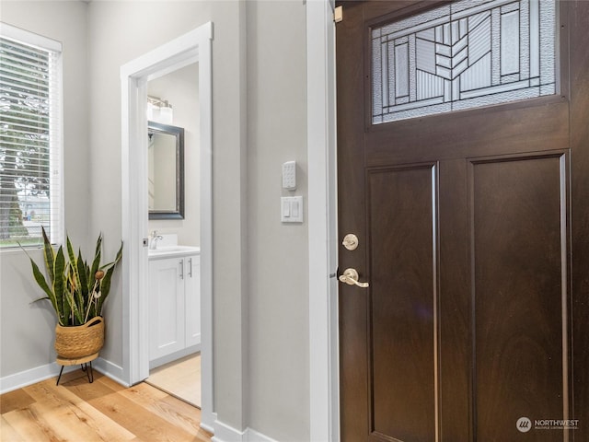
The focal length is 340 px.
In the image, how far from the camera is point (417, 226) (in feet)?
4.24

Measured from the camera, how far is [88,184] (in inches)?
105

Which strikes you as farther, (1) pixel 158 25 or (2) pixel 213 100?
(1) pixel 158 25

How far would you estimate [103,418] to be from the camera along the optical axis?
193 centimetres

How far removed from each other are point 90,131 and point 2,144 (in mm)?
557

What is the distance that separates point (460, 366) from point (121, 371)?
86.9 inches

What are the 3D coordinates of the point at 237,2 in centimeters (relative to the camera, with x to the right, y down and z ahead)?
(-28, -107, 166)

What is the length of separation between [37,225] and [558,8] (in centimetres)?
308

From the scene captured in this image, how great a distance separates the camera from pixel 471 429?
3.93ft

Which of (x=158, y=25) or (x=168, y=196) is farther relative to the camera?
(x=168, y=196)

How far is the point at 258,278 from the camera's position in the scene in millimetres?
1685

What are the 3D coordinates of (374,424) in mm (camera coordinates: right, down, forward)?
(330, 840, 1406)

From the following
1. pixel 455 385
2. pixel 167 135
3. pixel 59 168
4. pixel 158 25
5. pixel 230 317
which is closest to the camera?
pixel 455 385

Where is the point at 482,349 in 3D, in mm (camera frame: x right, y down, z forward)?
(651, 444, 1175)

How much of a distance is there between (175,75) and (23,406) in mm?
2761

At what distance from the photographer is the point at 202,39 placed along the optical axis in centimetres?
181

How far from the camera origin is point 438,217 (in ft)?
4.09

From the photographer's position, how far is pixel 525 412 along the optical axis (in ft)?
3.65

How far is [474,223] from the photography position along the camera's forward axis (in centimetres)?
118

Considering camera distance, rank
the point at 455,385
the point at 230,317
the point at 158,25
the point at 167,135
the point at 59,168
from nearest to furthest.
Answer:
the point at 455,385
the point at 230,317
the point at 158,25
the point at 59,168
the point at 167,135

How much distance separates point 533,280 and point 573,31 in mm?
767

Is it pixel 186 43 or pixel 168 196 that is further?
pixel 168 196

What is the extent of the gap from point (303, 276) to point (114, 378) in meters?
1.81
